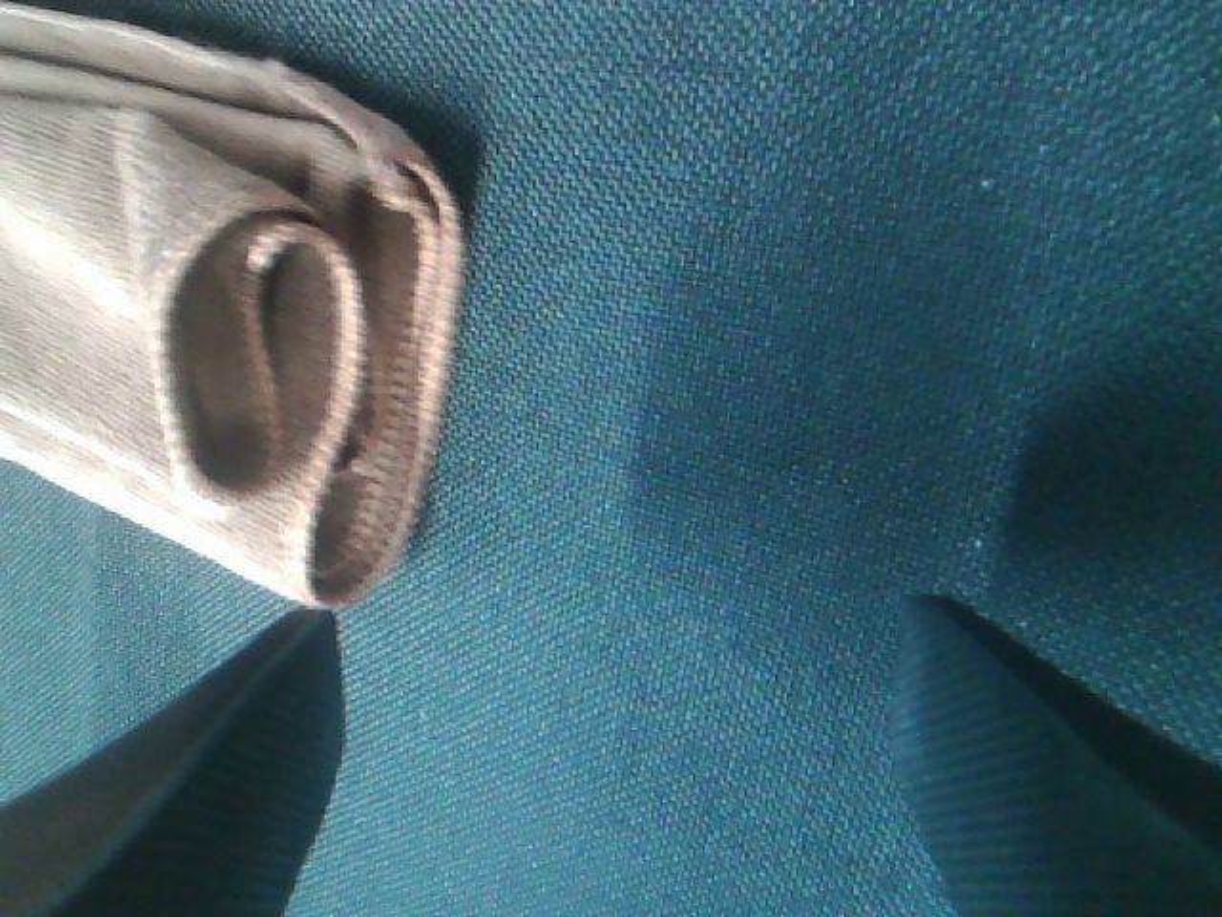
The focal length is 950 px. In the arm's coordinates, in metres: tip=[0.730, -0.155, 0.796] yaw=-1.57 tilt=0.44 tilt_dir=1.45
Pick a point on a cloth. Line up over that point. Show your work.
Cloth: pixel (837, 333)
Spot straight below the gripper: (722, 536)
Error right in the picture ≈ 0.015 m
Error up in the picture ≈ 0.036 m
Picture right, in the arm's axes = (cos(yaw), sin(yaw)) = (cos(-1.57), sin(-1.57)) = (0.001, -1.000)
Picture up, in the arm's axes = (-sin(yaw), cos(yaw)) = (1.000, 0.001)
Move = error right × picture right + error up × picture up = 0.015 × (0.001, -1.000) + 0.036 × (1.000, 0.001) = (0.036, -0.015) m
New position = tip + move = (0.730, -0.155) + (0.036, -0.015) = (0.766, -0.170) m
Distance to move = √(0.036² + (-0.015)²) = 0.039 m
Lined up before the move (within 0.02 m)? 0.039 ≥ 0.02, so no
